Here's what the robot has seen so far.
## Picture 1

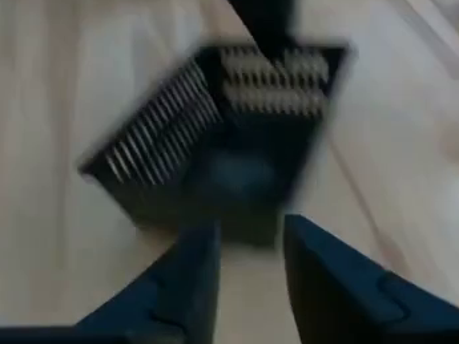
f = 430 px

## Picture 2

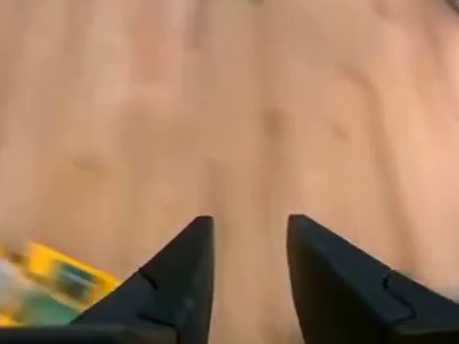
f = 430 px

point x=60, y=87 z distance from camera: 15.6 inches.
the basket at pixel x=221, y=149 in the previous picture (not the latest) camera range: 12.1 inches.
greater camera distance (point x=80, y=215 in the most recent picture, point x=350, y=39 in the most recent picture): Point x=350, y=39 in the most recent picture.
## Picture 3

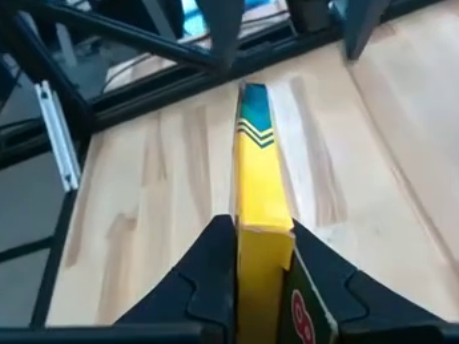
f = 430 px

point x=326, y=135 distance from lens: 18.4 inches.
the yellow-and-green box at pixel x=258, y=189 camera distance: 3.8 inches.
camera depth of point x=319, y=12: 21.7 inches.
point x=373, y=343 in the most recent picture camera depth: 1.9 inches.
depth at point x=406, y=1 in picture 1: 19.0 inches.
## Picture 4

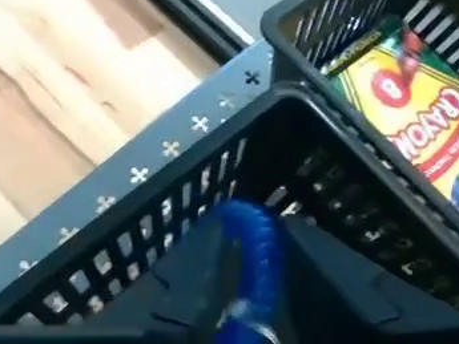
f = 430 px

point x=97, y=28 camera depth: 13.3 inches.
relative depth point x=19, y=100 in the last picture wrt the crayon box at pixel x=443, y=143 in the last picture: 4.9 inches.
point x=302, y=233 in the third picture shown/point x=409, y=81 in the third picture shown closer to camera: Point x=302, y=233 in the third picture shown.
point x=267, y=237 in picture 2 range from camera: 15.0 inches.
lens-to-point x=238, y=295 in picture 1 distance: 9.4 inches.
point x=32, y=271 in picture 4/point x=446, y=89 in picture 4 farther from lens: Point x=446, y=89 in picture 4.
